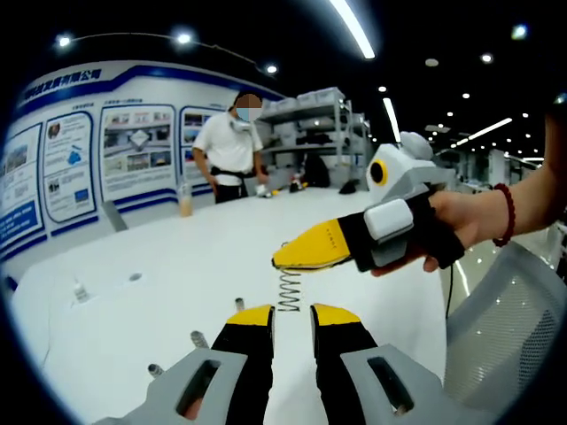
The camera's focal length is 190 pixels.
From this vantage point, how far off is point (220, 104)? Roughly is fine. 2177 mm
Which is at a greater distance from the camera, point (213, 126) or point (304, 358)? point (213, 126)
Where along the depth axis is point (353, 279), counting from the camera? Roughly is fine. 346 mm
Give the 3D distance separating point (220, 104) and point (353, 279). Roughly is fine. 2726 mm
Find the distance between point (262, 282) and point (213, 126). Roughly is fine. 1357 mm
